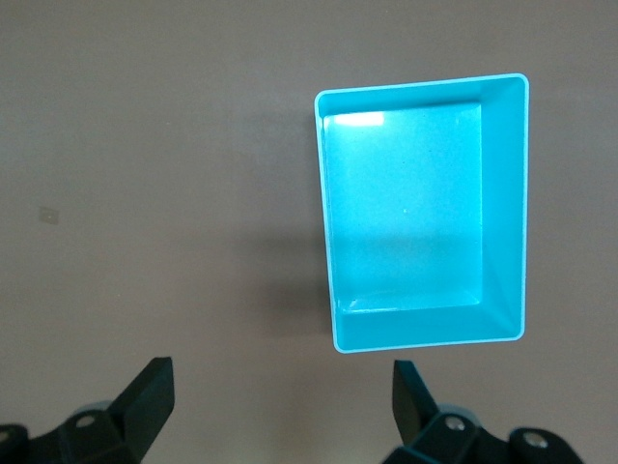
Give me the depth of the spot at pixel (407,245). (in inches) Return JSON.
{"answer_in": 21.6}

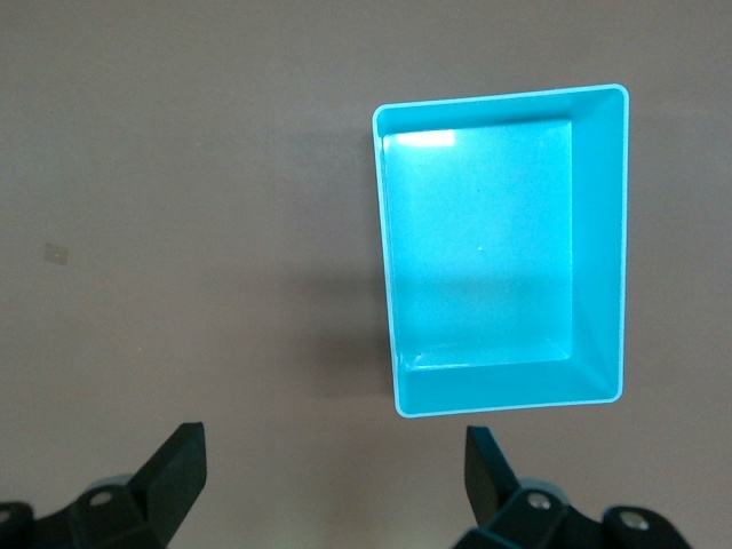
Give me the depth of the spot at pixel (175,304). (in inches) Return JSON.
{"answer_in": 21.7}

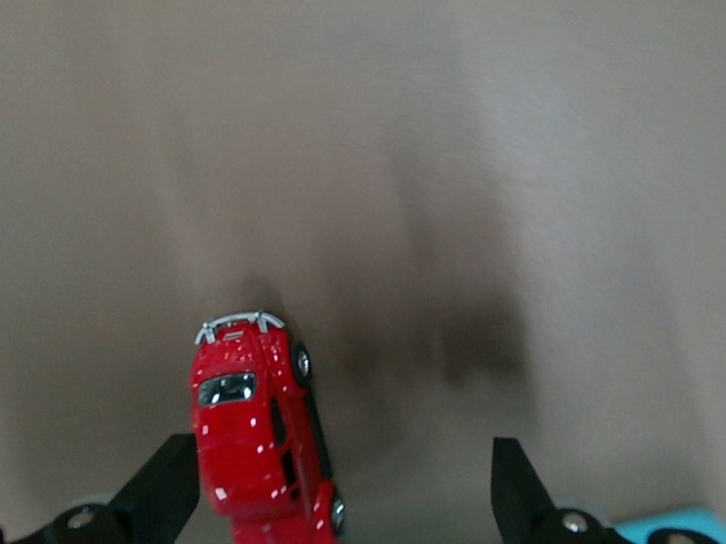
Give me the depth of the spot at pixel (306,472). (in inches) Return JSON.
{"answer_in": 7.3}

